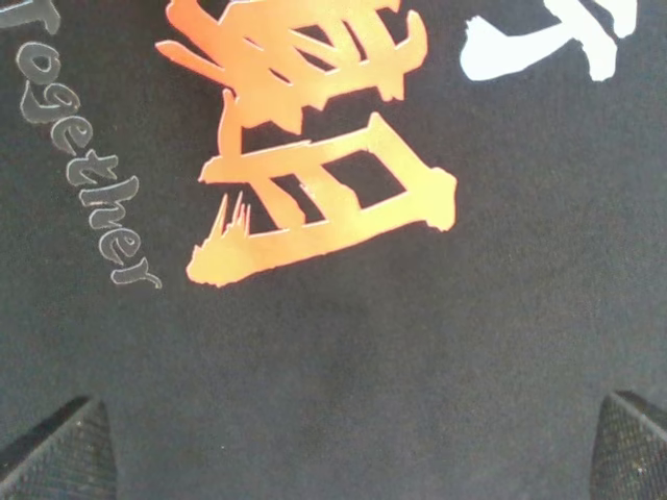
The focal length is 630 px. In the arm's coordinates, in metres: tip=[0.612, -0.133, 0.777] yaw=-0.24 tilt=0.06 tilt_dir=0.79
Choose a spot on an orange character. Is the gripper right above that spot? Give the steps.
Orange character: pixel (314, 199)
Where the gripper would land: (330, 280)
Error right in the picture ≈ -0.005 m
Error up in the picture ≈ 0.024 m
Picture right, in the arm's axes = (cos(yaw), sin(yaw)) = (cos(-0.24), sin(-0.24)) = (0.971, -0.238)
Picture up, in the arm's axes = (-sin(yaw), cos(yaw)) = (0.238, 0.971)
Move = error right × picture right + error up × picture up = -0.005 × (0.971, -0.238) + 0.024 × (0.238, 0.971) = (0.001, 0.024) m
Goal = tip + move = (0.612, -0.133) + (0.001, 0.024) = (0.613, -0.109) m
Distance to move = √(0.001² + 0.024²) = 0.024 m
Lined up (within 0.02 m)? 0.024 ≥ 0.02, so no
